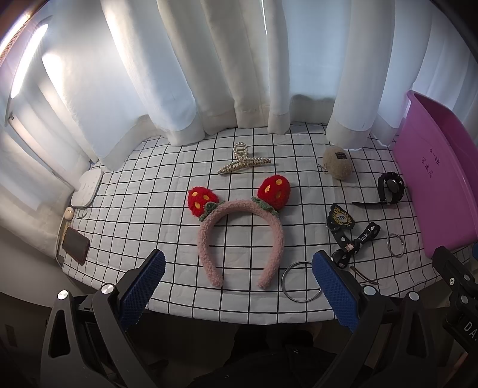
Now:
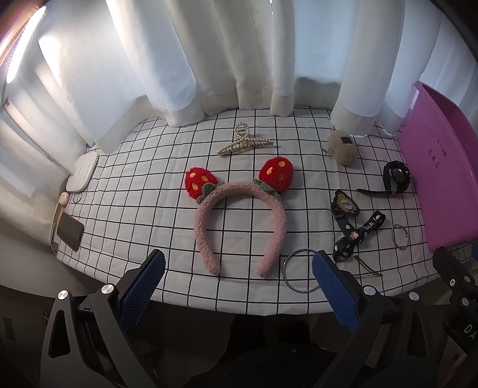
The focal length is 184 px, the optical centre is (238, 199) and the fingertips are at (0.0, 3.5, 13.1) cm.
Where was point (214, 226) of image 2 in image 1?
[216, 242]
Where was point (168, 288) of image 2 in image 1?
[173, 300]
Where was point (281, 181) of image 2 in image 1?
[279, 199]
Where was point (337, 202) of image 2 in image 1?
[333, 216]
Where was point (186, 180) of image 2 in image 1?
[189, 198]
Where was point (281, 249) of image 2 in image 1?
[280, 262]
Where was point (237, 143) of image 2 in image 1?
[236, 162]
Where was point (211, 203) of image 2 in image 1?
[213, 221]
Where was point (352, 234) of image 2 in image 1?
[347, 246]
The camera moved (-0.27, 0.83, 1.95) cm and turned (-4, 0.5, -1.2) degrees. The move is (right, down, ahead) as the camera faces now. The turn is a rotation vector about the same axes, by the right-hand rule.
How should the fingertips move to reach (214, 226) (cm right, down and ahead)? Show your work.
Same point in image 1: (216, 242)
Lens distortion: small
With the camera's turn undone = (216, 242) rotated by (4, -0.5, 1.2) degrees = (214, 228)
Parallax in y = 228 - 226 = 2 px, too small to triangulate
Estimated depth ≈ 31.1 cm
Right of the camera = (x - centre x) · depth / focal length = (214 - 238) · 31.1 / 184 = -4.1 cm
Down from the camera = (y - centre y) · depth / focal length = (226 - 199) · 31.1 / 184 = 4.6 cm
Offset = (right, down, depth) - fingertips = (-4.1, 4.6, 31.1) - (0.0, 3.5, 13.1) = (-4.1, 1.1, 18.0) cm
Between the fingers? no
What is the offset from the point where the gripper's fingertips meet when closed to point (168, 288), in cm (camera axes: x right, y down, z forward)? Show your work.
Same point in image 1: (173, 300)
Lens distortion: too large to triangulate
Estimated depth ≈ 26.9 cm
Right of the camera ≈ -11.8 cm
Down from the camera ≈ 15.1 cm
Offset = (right, down, depth) - fingertips = (-11.8, 15.1, 26.9) - (0.0, 3.5, 13.1) = (-11.8, 11.6, 13.8) cm
Between the fingers? no
